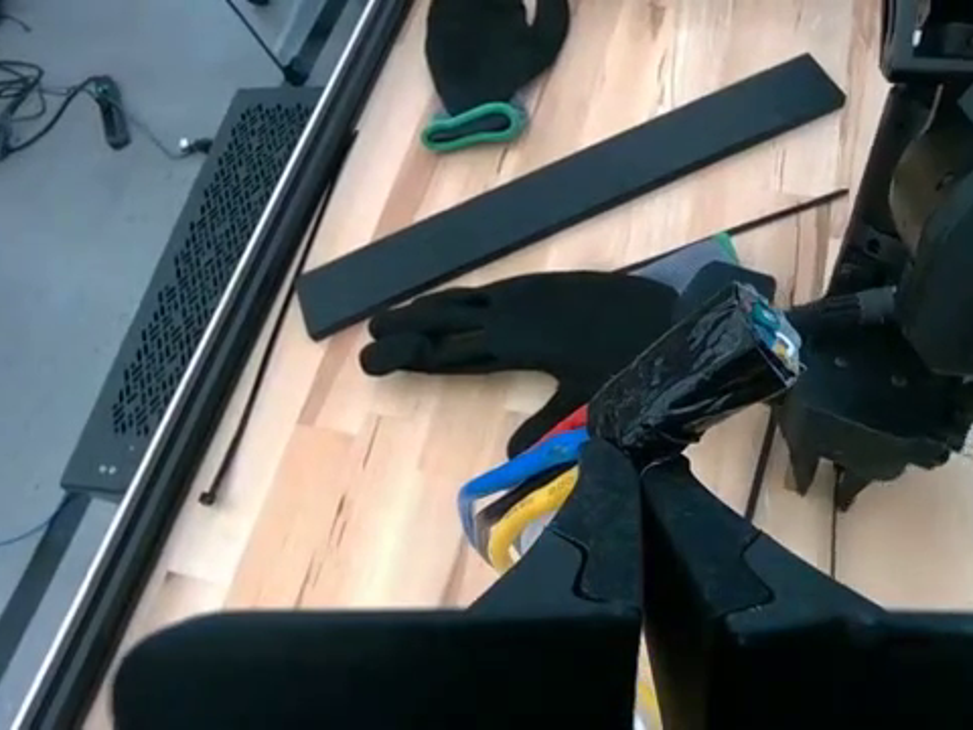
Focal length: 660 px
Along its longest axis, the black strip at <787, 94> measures 15.7 inches.
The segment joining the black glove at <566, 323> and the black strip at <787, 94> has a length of 9.2 inches.
